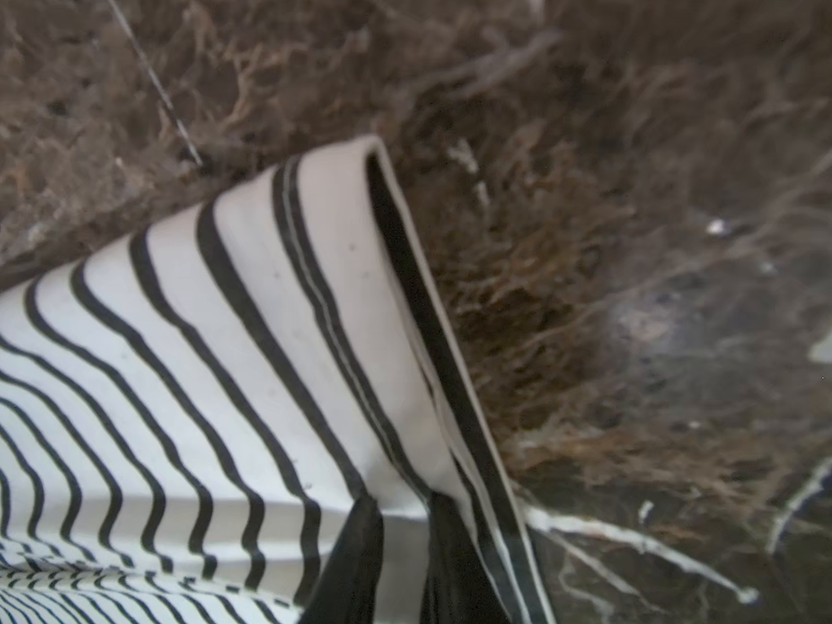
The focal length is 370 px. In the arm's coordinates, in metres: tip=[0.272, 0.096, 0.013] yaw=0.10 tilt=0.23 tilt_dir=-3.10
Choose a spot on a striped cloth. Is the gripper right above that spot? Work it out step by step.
Striped cloth: at (138, 429)
Going straight down, the gripper lands at: (410, 494)
Offset right in the image ≈ -0.073 m
Offset up in the image ≈ 0.014 m
Image right, in the arm's axes = (cos(yaw), sin(yaw)) = (cos(0.10), sin(0.10)) = (0.995, 0.100)
Image up, in the arm's axes = (-sin(yaw), cos(yaw)) = (-0.100, 0.995)
Move = offset right × image right + offset up × image up = -0.073 × (0.995, 0.100) + 0.014 × (-0.100, 0.995) = (-0.074, 0.007) m
New position = tip + move = (0.272, 0.096) + (-0.074, 0.007) = (0.198, 0.103) m
Distance to move = √((-0.074)² + 0.007²) = 0.074 m
Lined up (within 0.02 m)? 0.074 ≥ 0.02, so no
